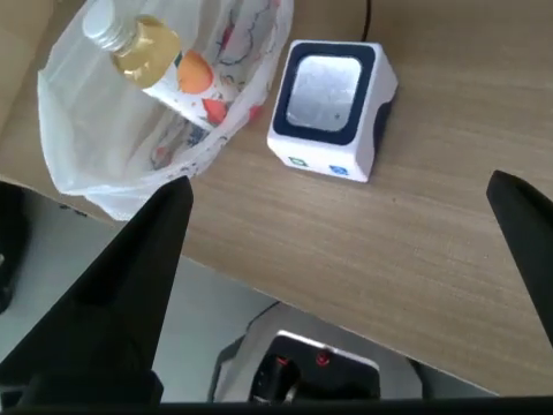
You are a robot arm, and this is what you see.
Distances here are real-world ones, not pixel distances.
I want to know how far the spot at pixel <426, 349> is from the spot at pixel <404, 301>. 1.7in
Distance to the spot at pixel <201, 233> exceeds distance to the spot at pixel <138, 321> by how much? 14.0in
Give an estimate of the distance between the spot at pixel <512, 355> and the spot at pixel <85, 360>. 12.1in
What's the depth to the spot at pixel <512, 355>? 10.7in
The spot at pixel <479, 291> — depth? 11.5in
